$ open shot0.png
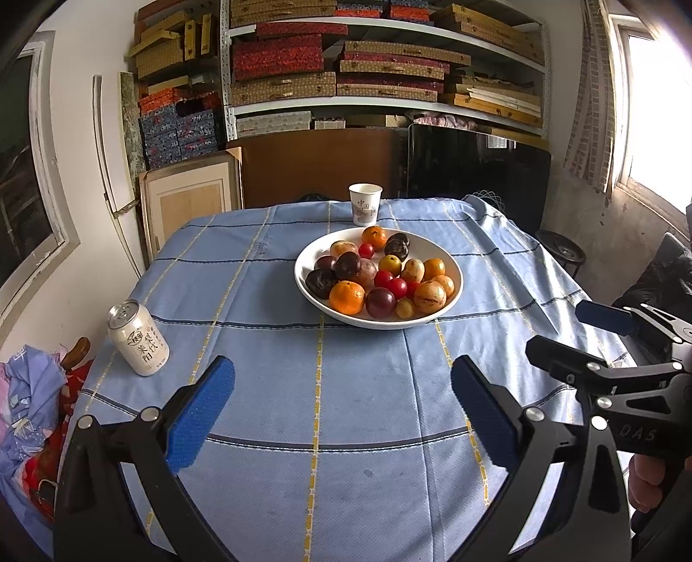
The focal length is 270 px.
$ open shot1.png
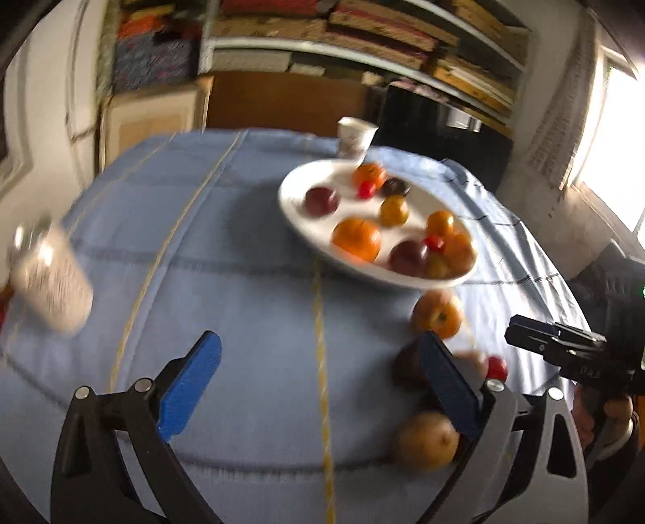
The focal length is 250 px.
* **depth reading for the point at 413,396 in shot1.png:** 16cm
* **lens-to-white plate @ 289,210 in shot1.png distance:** 24cm
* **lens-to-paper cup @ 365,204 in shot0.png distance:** 56cm
